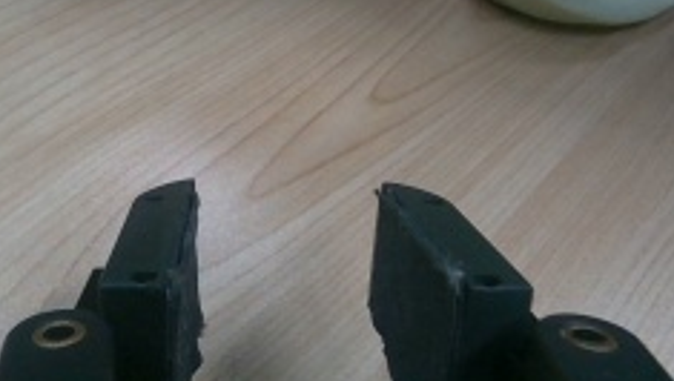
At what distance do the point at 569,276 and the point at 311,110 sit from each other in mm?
75

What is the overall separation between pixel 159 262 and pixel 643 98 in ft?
0.587

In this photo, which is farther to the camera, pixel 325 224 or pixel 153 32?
pixel 153 32

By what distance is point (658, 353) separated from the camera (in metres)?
0.152

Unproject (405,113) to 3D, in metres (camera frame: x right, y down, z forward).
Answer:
(0.018, -0.021, 0.178)

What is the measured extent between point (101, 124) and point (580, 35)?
0.519ft

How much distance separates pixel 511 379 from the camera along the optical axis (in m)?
0.078

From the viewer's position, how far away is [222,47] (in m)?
0.175

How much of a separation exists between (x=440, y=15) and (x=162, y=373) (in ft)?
0.543

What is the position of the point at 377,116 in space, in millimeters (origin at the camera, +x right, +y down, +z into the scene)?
(10, -20, 174)

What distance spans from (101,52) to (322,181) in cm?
6.9

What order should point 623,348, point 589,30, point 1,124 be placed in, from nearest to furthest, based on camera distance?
point 623,348 → point 1,124 → point 589,30

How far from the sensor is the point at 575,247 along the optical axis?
0.539ft

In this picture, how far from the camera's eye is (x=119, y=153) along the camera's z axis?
0.144 meters

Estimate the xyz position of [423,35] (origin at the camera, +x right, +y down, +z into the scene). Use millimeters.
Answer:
(25, -47, 200)

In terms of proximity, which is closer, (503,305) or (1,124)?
(503,305)

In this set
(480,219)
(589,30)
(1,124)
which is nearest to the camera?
(1,124)

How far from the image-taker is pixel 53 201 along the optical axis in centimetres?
13.1

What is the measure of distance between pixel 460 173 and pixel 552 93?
0.163ft

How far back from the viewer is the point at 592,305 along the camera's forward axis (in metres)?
0.155

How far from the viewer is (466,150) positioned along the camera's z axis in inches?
6.87

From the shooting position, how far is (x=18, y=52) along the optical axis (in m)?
0.153

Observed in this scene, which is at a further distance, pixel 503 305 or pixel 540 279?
pixel 540 279
